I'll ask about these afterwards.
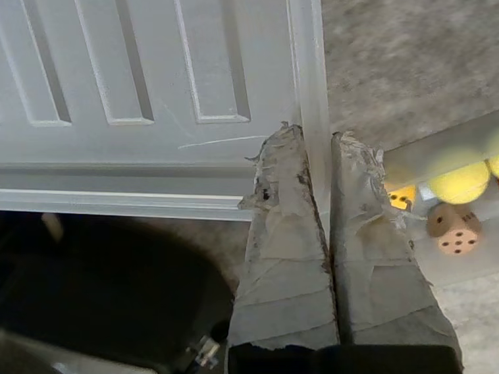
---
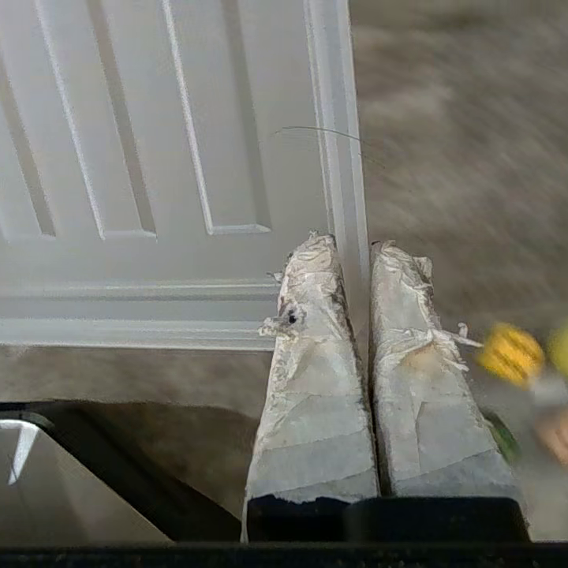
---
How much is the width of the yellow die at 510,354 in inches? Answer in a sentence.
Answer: It measures about 2.6 inches.
